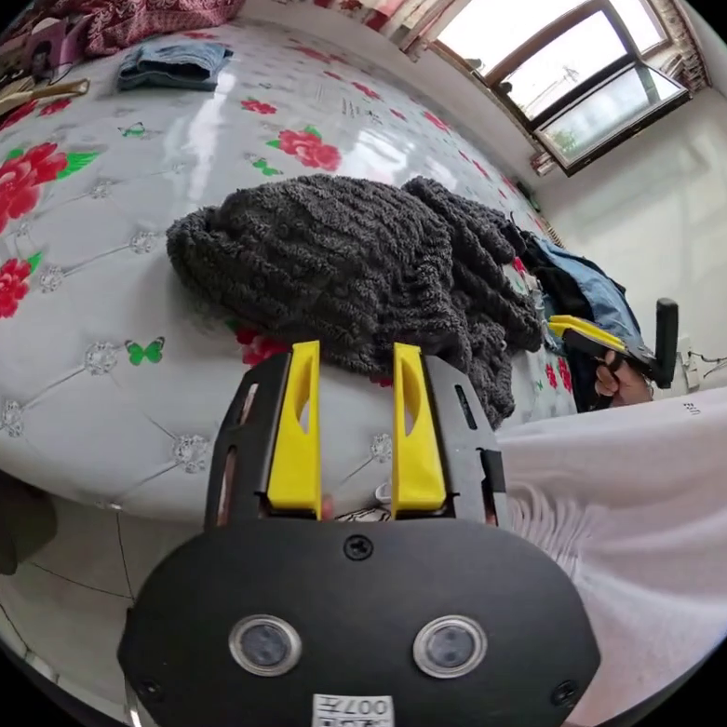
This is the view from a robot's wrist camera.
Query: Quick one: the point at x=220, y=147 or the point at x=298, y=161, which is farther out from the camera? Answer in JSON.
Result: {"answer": "point at x=298, y=161"}
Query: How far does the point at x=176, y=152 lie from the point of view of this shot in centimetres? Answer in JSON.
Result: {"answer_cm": 25.6}
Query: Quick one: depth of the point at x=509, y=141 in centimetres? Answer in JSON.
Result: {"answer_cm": 117.4}
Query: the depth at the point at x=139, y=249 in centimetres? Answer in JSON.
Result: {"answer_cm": 21.2}
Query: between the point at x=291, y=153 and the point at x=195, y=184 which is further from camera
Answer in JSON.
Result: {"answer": "point at x=291, y=153"}
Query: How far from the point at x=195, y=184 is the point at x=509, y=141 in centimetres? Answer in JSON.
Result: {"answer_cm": 194.5}
